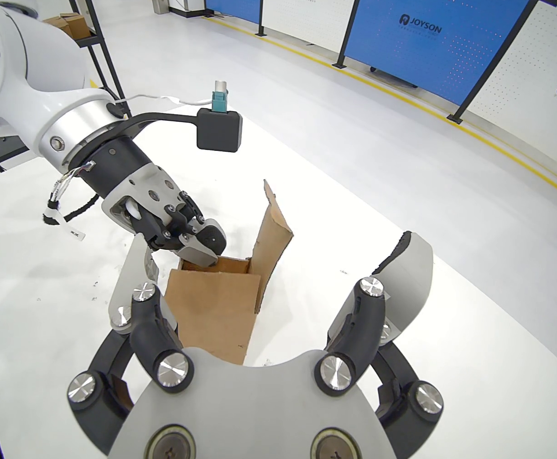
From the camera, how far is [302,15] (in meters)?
2.17

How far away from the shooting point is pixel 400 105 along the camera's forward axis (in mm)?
2007

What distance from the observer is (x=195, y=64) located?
199.8 cm

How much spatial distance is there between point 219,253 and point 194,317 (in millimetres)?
70

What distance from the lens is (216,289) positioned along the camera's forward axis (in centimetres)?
20.6

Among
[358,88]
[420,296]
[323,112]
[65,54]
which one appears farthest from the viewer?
[358,88]

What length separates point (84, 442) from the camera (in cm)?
19.3

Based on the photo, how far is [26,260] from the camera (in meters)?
0.28

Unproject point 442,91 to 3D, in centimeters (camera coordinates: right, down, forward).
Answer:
(146.3, -122.5, 193.6)

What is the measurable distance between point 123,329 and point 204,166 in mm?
392

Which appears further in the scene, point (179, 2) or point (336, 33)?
point (179, 2)

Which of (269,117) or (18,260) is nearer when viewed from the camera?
(18,260)

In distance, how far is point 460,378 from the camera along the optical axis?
27.1 centimetres

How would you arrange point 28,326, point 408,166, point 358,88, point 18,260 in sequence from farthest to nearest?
1. point 358,88
2. point 408,166
3. point 18,260
4. point 28,326

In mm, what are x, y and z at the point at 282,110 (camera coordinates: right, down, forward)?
(11, -936, 1724)

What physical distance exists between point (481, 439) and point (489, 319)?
0.498 ft

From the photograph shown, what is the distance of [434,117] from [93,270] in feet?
8.46

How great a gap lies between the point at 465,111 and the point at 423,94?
0.41 m

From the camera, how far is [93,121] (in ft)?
0.51

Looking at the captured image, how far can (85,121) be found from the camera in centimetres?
15.3

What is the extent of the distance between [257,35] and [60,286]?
3.40 m

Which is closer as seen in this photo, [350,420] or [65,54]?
[350,420]

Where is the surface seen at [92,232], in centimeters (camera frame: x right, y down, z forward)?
(-28.7, 0.6, 32.0)
